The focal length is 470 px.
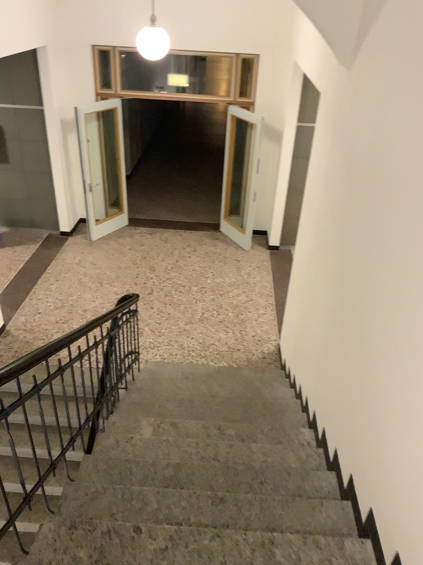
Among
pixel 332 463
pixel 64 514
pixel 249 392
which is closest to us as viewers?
pixel 64 514

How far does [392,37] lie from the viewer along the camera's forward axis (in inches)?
93.2

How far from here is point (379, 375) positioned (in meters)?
2.22

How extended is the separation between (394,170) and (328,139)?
1.58m

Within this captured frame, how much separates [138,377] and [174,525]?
7.84ft

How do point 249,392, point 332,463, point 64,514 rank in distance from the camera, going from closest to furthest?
point 64,514
point 332,463
point 249,392

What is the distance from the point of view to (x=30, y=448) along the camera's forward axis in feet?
7.54

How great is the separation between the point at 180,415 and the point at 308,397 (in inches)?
40.1

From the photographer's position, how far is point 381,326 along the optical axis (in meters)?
2.24

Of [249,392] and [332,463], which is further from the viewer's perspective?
[249,392]

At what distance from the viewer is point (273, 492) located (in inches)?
101

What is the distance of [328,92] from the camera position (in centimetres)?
368

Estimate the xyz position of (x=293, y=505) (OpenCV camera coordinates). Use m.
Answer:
(0.43, 1.19, 2.44)

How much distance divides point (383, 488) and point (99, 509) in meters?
1.37

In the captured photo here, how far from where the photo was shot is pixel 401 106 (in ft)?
7.04

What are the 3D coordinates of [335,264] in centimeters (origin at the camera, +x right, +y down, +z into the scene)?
(85, -8, 320)

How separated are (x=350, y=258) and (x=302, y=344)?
58.7 inches

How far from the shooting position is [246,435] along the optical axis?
338cm

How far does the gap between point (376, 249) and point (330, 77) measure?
1839 millimetres

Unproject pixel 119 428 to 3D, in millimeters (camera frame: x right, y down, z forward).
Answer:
(-664, 1098, 3406)

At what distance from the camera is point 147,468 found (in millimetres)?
2811

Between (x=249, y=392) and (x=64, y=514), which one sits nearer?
(x=64, y=514)
